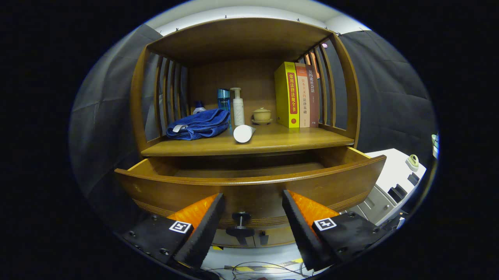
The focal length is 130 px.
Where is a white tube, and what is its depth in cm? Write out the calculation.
Position in the image: (244, 133)
Edges: (233, 130), (251, 138)
Size in the image = sqrt((251 - 233)**2 + (138 - 130)**2) = 20 px
Real size ~ 4.3 cm
Distance from the camera = focal length * real size / size in the image = 130 * 4.3 / 20 = 27.9 cm
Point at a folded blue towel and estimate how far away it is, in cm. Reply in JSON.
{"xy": [198, 125], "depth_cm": 34.8}
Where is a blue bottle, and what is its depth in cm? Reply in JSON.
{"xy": [224, 100], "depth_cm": 51.5}
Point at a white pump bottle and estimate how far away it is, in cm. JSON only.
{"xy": [237, 107], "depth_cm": 54.5}
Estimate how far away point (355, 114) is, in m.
0.236
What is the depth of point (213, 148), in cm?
26.7
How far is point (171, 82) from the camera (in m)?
0.388
